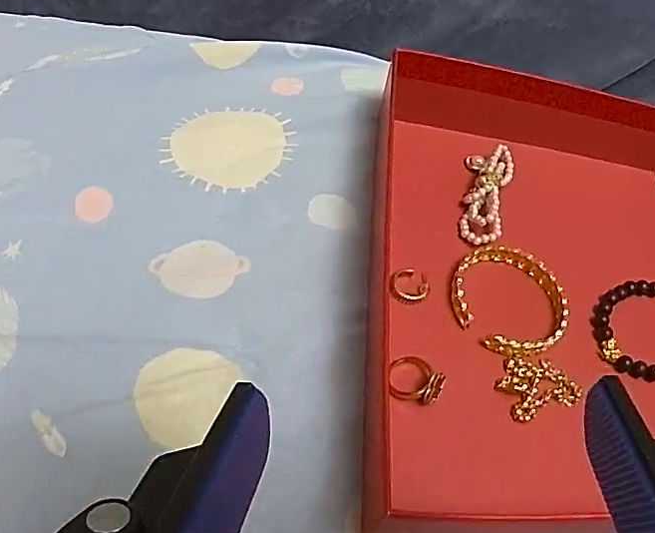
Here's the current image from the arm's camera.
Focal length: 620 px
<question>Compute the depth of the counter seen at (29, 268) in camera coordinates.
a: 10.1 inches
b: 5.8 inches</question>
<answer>a</answer>
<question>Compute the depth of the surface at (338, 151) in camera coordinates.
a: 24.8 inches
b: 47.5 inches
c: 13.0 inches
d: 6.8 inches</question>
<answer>c</answer>
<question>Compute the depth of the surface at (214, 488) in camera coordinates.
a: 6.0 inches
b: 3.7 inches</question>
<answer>b</answer>
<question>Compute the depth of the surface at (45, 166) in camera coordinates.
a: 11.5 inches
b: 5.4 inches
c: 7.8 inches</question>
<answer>a</answer>
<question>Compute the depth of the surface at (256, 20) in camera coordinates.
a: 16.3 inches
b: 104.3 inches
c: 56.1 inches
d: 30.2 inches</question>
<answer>d</answer>
